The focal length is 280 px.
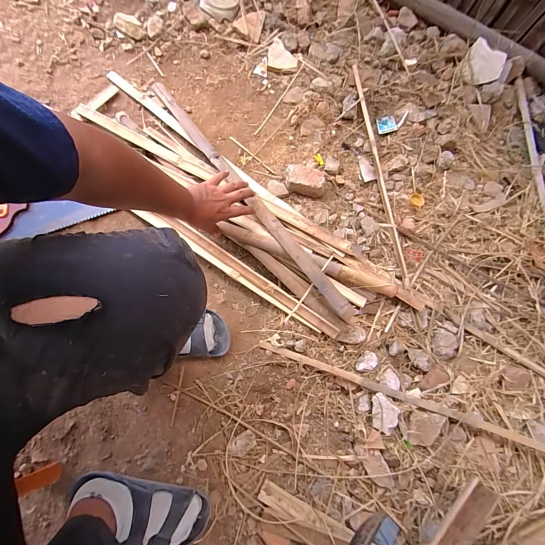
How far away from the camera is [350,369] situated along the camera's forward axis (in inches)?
25.75

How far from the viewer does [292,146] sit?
0.82 meters

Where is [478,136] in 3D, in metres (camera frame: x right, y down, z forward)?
(0.597, -0.393, 0.825)

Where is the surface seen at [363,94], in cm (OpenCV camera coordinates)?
(28.3, -55.1, 87.9)

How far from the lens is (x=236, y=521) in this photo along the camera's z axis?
59.6 cm

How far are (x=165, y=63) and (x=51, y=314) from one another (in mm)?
922

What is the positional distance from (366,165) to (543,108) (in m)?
0.66

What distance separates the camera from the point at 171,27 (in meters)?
0.88

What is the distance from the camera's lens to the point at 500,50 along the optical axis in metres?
0.86

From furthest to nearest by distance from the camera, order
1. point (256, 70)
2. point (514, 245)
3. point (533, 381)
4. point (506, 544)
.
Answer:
point (256, 70)
point (514, 245)
point (533, 381)
point (506, 544)

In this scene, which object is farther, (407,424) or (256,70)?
(256,70)

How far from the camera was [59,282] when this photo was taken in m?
0.25

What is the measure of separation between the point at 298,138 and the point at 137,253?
692mm

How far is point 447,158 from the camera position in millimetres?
794

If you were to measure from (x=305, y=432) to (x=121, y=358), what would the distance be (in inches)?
20.05

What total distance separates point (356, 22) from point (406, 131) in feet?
1.25

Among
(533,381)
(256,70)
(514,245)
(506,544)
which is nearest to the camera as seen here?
(506,544)

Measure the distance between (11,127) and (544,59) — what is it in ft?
4.49

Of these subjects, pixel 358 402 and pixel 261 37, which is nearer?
pixel 358 402

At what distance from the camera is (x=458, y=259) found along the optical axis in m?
0.73

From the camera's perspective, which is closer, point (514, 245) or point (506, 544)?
point (506, 544)

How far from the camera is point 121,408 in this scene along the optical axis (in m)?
0.63

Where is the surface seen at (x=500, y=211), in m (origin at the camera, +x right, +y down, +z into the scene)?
(0.622, -0.166, 0.775)
